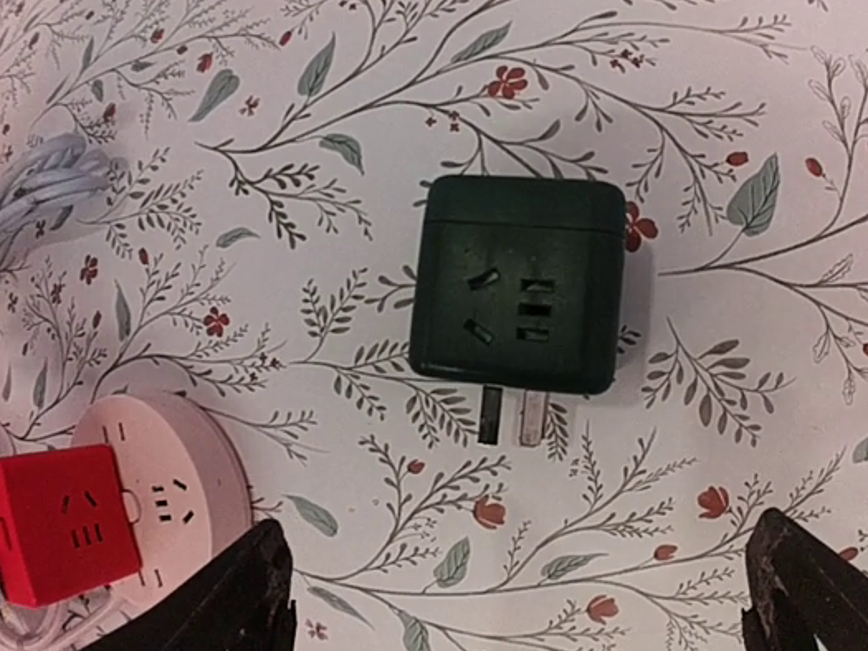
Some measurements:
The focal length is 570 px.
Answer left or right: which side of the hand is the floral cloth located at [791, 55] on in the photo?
right
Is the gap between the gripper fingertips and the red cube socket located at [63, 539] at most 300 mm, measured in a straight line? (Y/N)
Y.
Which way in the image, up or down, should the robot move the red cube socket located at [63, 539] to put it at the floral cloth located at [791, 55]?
up
